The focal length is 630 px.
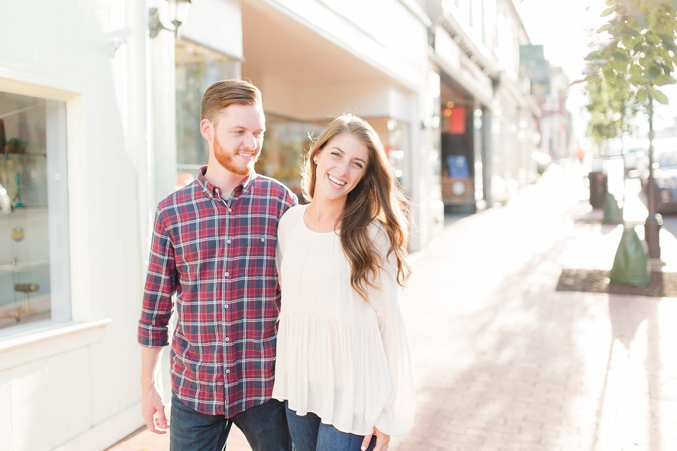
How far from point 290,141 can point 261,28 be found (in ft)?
16.3

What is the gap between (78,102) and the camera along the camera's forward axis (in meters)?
3.91

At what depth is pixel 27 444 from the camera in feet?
11.2

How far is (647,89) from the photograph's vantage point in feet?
10.5

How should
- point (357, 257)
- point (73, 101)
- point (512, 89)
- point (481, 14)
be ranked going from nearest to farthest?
point (357, 257), point (73, 101), point (481, 14), point (512, 89)

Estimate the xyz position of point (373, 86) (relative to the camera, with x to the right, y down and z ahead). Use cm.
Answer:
(65, -260, 1172)

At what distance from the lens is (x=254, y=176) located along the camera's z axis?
2.49m

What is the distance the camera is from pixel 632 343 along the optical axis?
6117 millimetres

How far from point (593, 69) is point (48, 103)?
3.27m

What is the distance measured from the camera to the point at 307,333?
2.22 meters

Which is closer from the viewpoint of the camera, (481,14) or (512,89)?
(481,14)

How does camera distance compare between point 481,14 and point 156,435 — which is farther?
point 481,14

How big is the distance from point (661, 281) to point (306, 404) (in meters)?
8.17

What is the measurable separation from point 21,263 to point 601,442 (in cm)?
378

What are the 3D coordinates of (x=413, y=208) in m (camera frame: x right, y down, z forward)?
(1.58, -0.35, 13.14)

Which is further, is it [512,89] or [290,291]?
[512,89]

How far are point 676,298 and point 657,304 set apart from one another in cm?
37

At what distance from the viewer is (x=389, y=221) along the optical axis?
226 cm

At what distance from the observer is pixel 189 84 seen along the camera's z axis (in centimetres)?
568

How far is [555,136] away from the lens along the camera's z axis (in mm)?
79500

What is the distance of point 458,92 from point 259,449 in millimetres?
18920

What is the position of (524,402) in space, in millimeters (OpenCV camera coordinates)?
(1404, 1333, 4730)

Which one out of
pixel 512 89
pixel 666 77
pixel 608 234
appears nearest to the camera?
pixel 666 77
